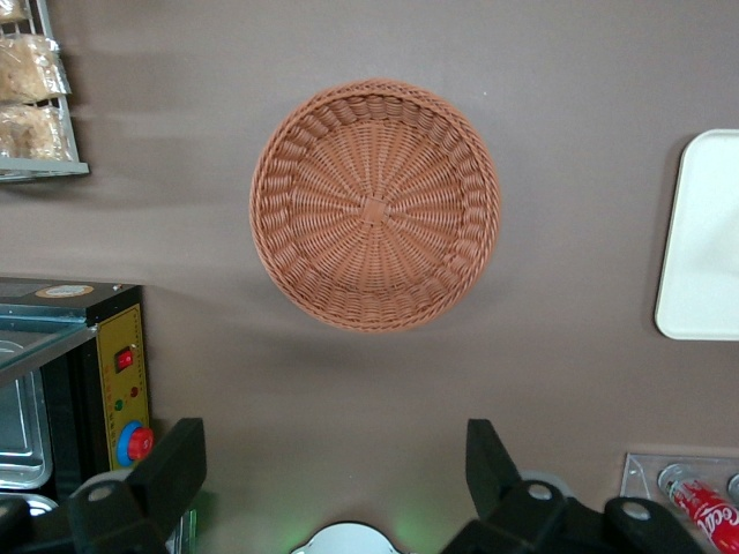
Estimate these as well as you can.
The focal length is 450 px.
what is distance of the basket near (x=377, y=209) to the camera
around 0.565 m
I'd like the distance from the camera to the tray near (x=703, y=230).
around 0.565 m
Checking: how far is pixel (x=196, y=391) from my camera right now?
around 0.648 m
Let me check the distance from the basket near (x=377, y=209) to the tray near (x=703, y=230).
around 0.416 m
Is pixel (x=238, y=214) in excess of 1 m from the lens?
no
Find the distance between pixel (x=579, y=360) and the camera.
around 0.615 m
